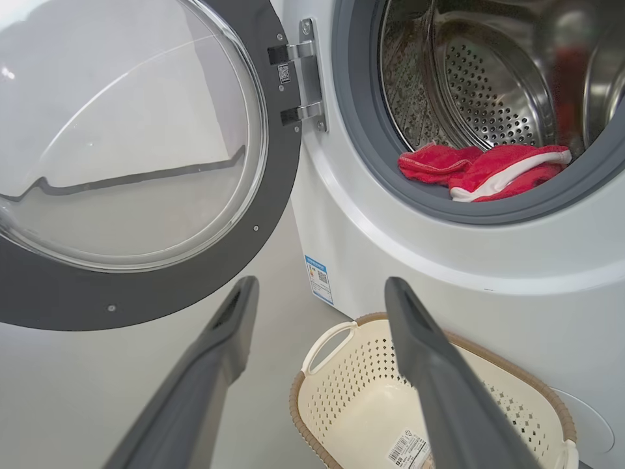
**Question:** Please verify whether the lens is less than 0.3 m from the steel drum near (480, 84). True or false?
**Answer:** false

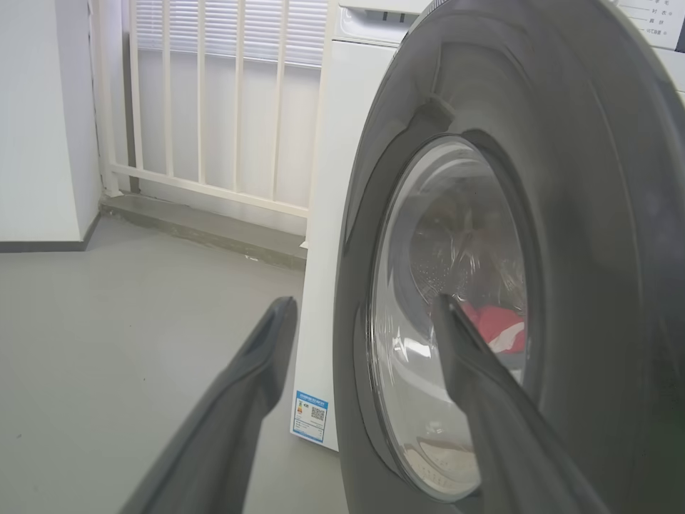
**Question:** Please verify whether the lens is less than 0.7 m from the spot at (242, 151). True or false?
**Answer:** false

